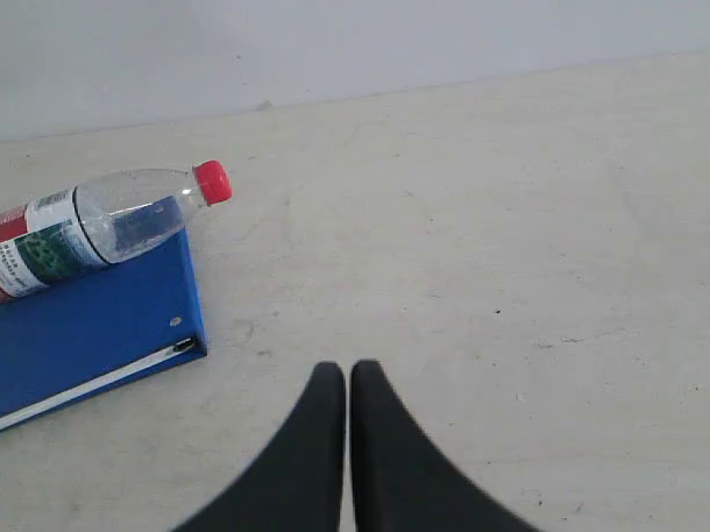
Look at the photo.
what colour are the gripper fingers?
The gripper fingers are black.
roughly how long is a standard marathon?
A marathon is about 42.2 km long.
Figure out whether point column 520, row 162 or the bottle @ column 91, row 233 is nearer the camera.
The bottle @ column 91, row 233
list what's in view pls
A plastic bottle with a red cap, a blue object with a white strip along its edge, a pale scuffed surface and two gripper fingers.
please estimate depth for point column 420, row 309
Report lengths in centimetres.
37.6 cm
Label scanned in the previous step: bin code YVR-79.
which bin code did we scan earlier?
YVR-79
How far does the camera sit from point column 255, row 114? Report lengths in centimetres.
69.3 cm
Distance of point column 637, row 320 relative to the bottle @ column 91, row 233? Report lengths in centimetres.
36.0 cm
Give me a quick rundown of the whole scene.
A clear plastic bottle with a red cap lies on its side on a blue object at the left of a pale, scuffed surface. Dark gripper fingers point in from the bottom, and the rest of the surface is mostly empty.
